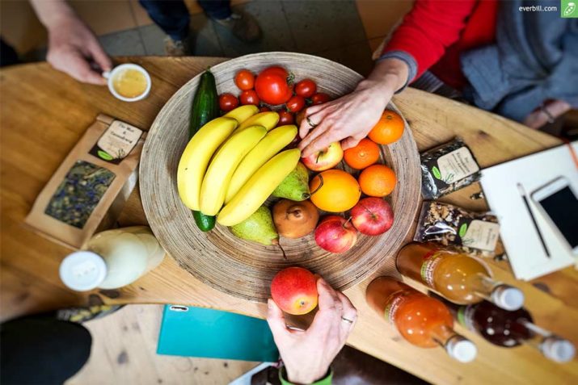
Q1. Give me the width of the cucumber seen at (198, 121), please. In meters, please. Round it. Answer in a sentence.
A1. To fit around the cucumber seen at (198, 121), the fingers should spread 0.05 meters.

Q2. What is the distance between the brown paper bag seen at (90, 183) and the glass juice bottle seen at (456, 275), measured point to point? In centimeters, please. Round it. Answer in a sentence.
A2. distance from the brown paper bag seen at (90, 183) to the glass juice bottle seen at (456, 275) is roughly 61 centimeters

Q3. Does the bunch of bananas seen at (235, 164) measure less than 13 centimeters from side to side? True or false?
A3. False.

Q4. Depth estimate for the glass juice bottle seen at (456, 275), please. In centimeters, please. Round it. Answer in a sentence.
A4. In camera coordinates, the glass juice bottle seen at (456, 275) has a depth of 60 centimeters.

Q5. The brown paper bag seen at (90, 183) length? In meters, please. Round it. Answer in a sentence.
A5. The physical length of the brown paper bag seen at (90, 183) comes to roughly 0.23 meters.

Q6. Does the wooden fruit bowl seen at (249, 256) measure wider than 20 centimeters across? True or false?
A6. True.

